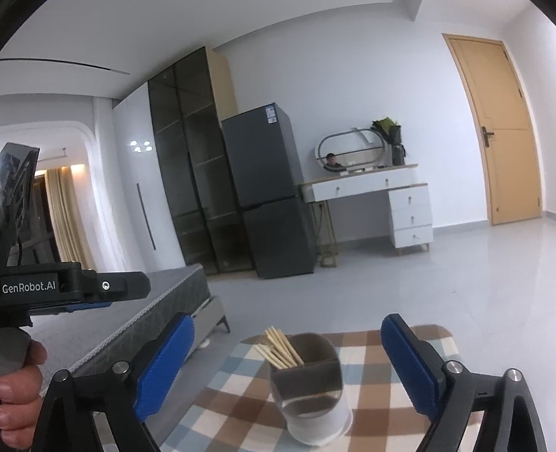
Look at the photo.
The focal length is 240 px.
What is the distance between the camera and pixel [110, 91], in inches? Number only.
82.8
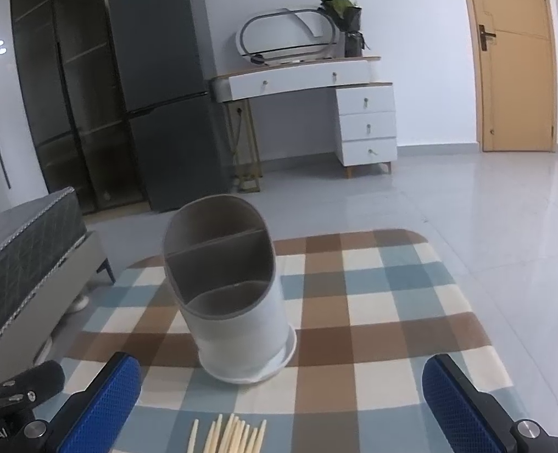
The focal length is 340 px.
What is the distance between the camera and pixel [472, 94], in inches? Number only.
86.1
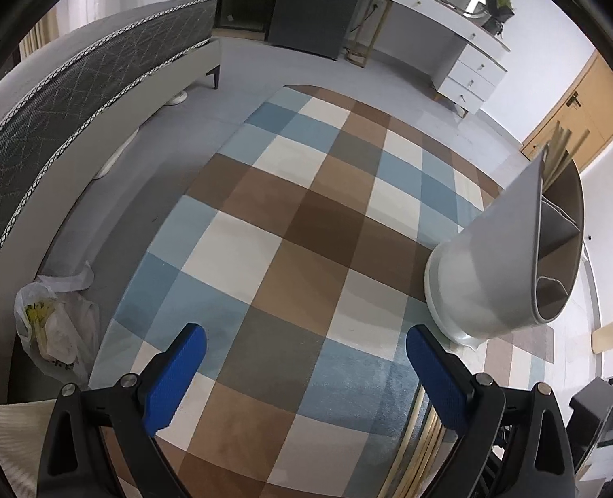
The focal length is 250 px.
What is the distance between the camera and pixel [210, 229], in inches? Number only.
8.0
